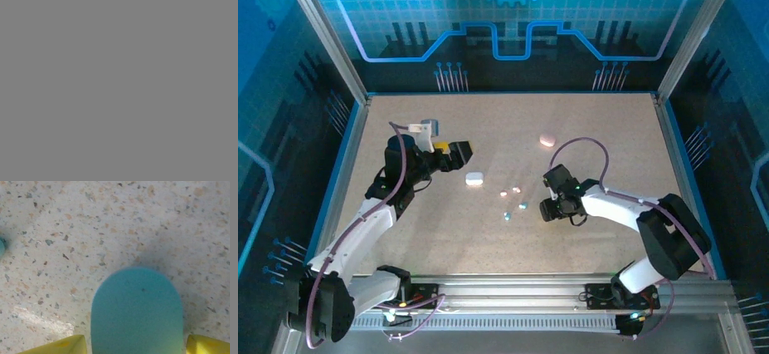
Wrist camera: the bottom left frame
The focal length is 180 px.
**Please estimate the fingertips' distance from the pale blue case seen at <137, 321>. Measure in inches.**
From the fingertips, the distance to the pale blue case seen at <137, 321> comes to 0.9in.

